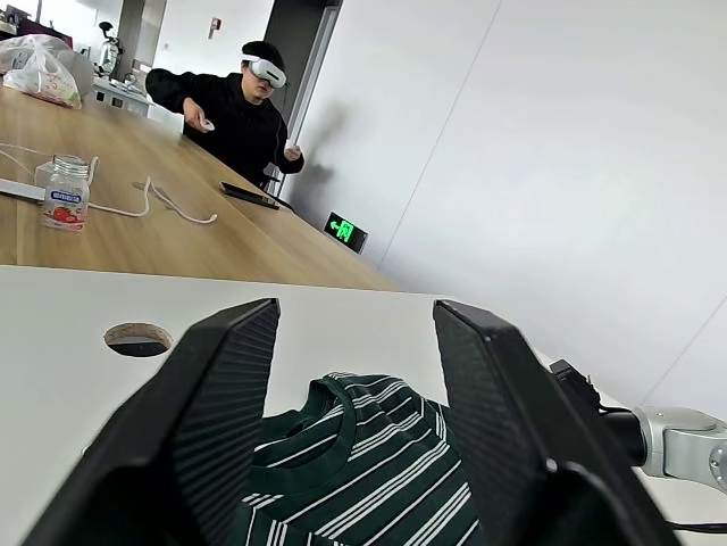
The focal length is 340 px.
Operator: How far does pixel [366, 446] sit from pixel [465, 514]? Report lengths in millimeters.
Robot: 87 millimeters.
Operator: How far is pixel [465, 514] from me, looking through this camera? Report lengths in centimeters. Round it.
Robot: 26 centimeters.
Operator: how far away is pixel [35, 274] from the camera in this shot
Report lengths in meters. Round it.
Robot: 0.30 meters.
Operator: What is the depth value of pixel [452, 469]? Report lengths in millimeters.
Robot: 296 millimeters.
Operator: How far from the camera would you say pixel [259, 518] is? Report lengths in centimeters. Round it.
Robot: 19 centimeters.
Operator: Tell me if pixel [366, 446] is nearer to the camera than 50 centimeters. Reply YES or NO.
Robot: YES.
